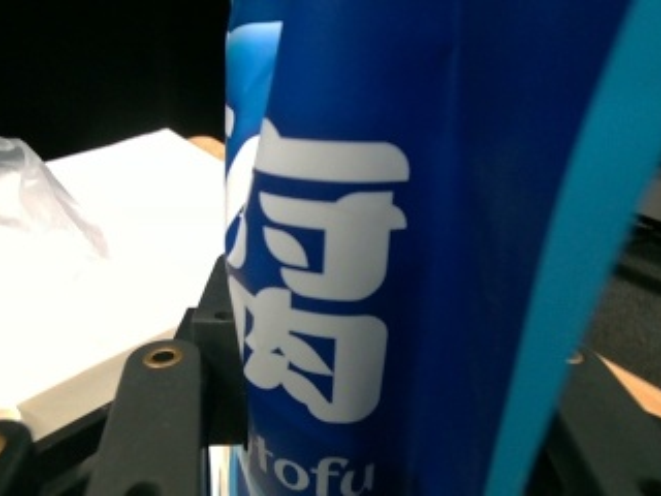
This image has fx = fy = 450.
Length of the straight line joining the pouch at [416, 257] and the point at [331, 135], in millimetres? 19 mm
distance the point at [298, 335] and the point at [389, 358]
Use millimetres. 13 mm
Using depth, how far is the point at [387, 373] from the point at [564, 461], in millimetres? 25 mm
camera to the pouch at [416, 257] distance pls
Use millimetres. 57 mm
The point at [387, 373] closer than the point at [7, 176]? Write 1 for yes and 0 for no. 1
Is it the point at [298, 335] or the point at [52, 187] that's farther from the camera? the point at [52, 187]
